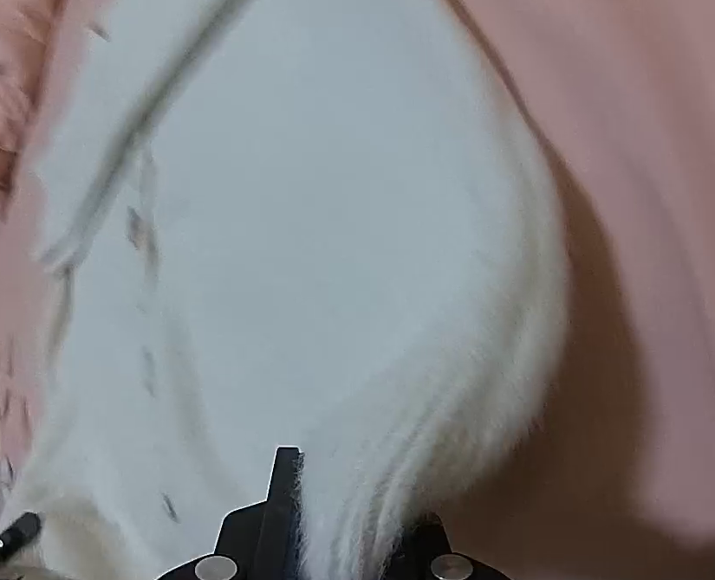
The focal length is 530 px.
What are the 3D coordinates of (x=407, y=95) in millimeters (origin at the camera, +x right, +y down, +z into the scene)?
(16, -60, 155)

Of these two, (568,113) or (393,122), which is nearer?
(568,113)

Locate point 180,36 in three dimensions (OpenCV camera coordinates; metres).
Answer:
(-0.101, -0.152, 0.277)

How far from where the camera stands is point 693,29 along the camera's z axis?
0.321ft

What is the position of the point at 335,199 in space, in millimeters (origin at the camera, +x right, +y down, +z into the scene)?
(-7, -31, 179)

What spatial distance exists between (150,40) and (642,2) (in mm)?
297

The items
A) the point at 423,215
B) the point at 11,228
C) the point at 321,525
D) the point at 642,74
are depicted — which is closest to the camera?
the point at 321,525

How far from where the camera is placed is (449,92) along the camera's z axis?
13.9 cm

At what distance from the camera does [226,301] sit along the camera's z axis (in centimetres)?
22.9

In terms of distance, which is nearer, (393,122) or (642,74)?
(642,74)

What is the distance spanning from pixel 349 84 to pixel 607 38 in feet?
0.299

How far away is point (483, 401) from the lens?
0.108 metres

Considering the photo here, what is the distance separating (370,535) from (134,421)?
26.0cm

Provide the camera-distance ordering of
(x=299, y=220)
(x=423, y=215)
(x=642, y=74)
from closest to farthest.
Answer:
1. (x=642, y=74)
2. (x=423, y=215)
3. (x=299, y=220)

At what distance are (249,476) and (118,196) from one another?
23.8 cm

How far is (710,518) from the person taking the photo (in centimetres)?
9.5

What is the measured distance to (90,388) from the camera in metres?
0.370

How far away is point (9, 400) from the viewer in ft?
2.275

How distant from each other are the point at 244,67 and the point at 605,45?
17.0 centimetres

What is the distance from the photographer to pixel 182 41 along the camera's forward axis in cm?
27.7

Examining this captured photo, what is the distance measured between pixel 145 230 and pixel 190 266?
7.1 cm

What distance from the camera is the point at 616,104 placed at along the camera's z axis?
0.114 metres
